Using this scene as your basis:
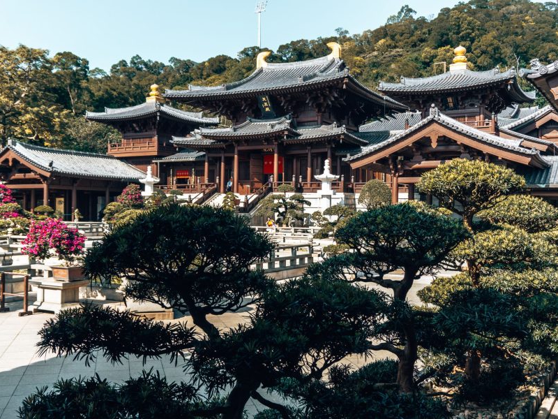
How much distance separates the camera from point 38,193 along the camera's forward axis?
3722 centimetres

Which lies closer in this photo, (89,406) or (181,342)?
(89,406)

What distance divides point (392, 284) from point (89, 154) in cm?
3812

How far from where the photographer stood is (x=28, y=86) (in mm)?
48611

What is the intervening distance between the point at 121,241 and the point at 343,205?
21722mm

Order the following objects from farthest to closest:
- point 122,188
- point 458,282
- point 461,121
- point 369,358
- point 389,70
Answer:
point 389,70 → point 122,188 → point 461,121 → point 369,358 → point 458,282

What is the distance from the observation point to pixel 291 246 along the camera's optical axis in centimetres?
1592

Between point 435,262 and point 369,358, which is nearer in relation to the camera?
point 435,262

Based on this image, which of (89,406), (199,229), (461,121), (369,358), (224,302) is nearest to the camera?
(89,406)

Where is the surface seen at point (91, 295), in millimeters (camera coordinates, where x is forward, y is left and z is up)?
(12273, 5204, -2393)

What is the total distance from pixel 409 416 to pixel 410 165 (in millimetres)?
18911

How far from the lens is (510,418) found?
20.0ft

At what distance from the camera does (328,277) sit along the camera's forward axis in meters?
5.52

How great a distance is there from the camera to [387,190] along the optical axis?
22.5 m

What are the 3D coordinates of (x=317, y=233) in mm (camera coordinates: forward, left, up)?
(19268, -1687, -1048)

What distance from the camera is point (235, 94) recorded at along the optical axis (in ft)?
112

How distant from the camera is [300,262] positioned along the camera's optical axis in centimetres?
1745

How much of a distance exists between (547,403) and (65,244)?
10.4 m

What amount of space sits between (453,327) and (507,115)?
3930 cm

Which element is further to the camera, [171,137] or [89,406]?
[171,137]

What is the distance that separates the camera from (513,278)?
6943mm

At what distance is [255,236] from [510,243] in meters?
4.20

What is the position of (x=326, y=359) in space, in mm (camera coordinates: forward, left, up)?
(3798, -404, -1291)
